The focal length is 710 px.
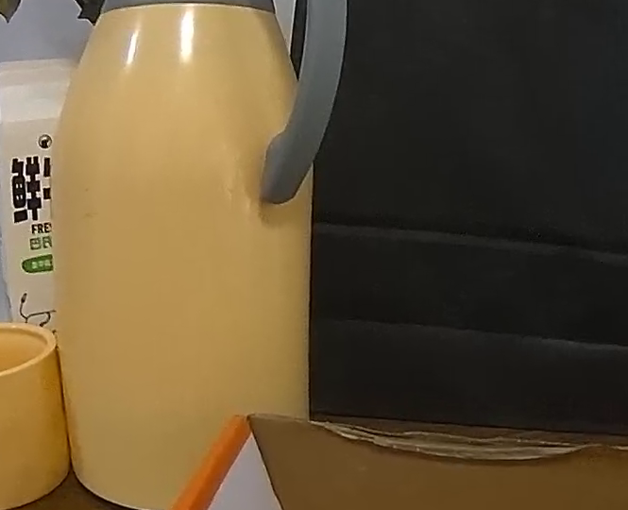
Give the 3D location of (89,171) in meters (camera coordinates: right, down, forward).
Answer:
(-0.106, -0.041, 0.319)

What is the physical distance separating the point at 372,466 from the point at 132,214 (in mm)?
155

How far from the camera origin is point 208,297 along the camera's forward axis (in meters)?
0.325

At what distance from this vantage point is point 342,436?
292 millimetres

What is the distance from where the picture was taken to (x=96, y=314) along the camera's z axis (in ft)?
1.086

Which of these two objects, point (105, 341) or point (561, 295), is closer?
point (105, 341)

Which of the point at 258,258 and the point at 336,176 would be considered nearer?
the point at 258,258

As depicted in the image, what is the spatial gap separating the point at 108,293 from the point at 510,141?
10.21 inches

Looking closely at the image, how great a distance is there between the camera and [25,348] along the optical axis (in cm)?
39.1

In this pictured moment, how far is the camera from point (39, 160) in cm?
40.9

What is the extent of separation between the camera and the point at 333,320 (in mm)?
466

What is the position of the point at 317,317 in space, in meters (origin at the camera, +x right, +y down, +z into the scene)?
(0.002, 0.041, 0.468)

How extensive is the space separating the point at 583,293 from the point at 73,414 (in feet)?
1.045

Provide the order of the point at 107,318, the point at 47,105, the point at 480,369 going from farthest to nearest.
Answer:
the point at 480,369 > the point at 47,105 > the point at 107,318

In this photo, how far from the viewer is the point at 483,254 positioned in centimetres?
44.4

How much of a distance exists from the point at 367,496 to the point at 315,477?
0.080 feet

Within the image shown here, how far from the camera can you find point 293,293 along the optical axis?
0.356 meters

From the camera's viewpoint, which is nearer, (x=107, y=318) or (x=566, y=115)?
(x=107, y=318)

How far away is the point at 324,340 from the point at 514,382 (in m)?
0.130

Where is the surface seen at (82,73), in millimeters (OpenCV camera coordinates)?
(-115, -91, 328)

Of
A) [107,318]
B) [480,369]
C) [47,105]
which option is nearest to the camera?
[107,318]

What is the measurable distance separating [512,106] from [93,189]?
10.15 inches

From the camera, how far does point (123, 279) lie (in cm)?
32.3
